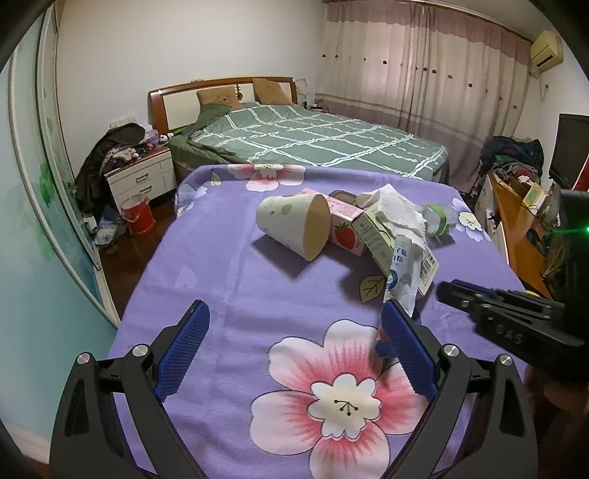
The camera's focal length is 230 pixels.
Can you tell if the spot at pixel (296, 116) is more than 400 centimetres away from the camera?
No
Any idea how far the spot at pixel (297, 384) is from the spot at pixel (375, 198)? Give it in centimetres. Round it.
Roughly 23 centimetres.
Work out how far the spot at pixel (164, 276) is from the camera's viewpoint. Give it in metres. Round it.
0.26 metres from the camera.
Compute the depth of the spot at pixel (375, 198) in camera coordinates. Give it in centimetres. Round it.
It's roughly 27 centimetres from the lens.
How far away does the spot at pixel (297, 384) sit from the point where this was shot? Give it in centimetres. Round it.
Approximately 17 centimetres.
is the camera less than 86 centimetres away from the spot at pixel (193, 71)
No
